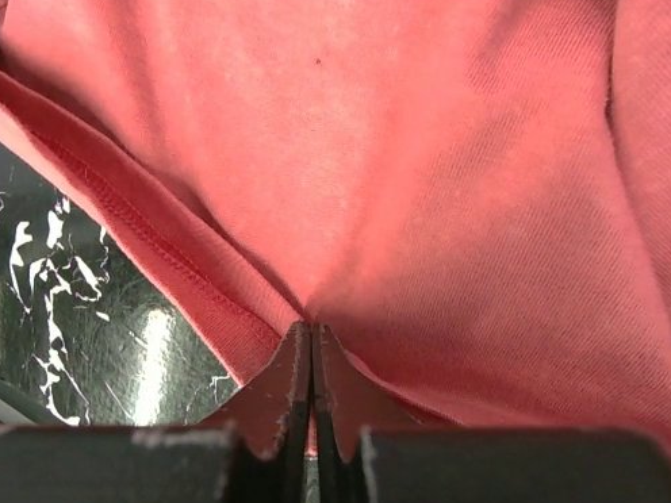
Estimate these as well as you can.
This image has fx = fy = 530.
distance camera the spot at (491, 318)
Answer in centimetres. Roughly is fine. About 12 cm
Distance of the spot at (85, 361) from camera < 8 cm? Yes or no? No
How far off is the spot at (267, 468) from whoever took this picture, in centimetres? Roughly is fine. About 4 cm
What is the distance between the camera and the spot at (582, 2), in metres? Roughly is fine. About 0.10 m
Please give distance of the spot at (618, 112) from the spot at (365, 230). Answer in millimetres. About 60 mm
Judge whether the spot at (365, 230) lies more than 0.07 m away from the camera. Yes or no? Yes
